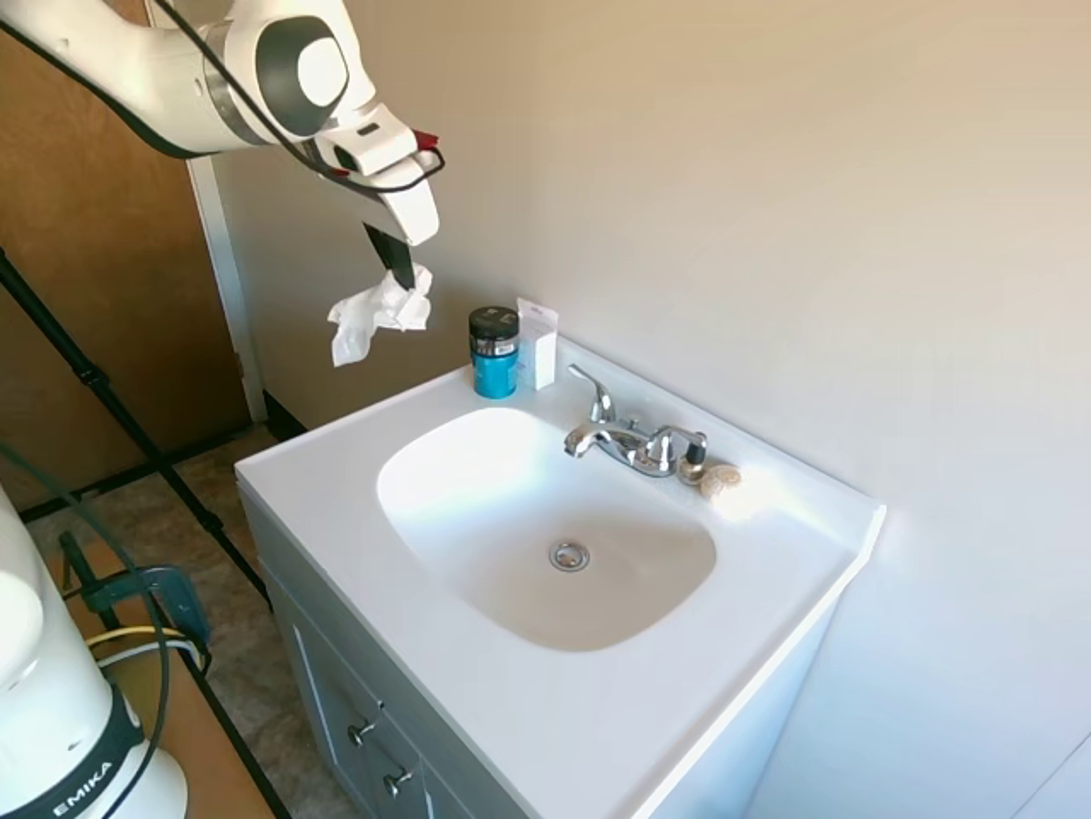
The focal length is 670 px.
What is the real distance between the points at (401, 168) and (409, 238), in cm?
6.7
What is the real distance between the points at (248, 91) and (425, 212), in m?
0.192
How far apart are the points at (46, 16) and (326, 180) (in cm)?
33.0
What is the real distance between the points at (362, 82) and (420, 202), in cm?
12.1
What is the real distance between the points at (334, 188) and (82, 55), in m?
0.287
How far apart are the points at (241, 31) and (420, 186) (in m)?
0.193
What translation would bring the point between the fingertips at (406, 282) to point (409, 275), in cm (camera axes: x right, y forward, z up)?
0.7, -1.3, 0.6
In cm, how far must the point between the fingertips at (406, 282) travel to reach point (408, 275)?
1.7
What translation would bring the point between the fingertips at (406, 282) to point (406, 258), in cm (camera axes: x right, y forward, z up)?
0.7, -3.1, 2.2
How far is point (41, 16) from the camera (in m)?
0.433
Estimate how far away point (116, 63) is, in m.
0.509
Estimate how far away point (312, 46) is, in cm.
54.1
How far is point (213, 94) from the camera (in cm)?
53.6
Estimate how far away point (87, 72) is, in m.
0.498
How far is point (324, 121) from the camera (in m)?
0.570
